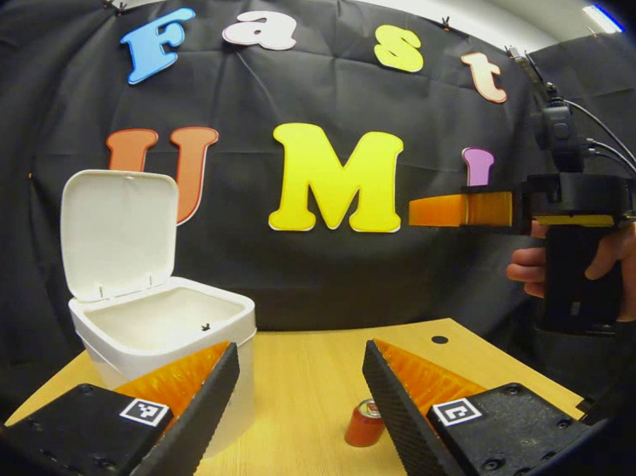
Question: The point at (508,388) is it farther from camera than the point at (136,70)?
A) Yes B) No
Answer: B) No

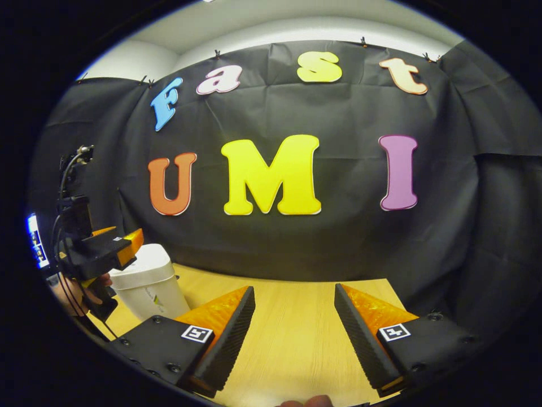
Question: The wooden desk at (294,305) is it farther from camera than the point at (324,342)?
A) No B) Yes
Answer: B) Yes

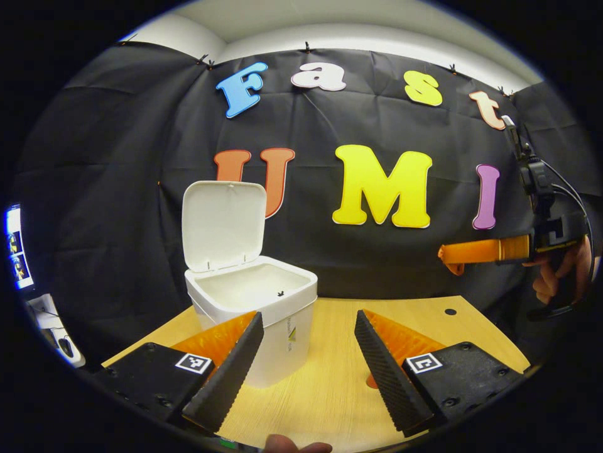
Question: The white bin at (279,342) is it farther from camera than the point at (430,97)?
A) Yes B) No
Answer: B) No

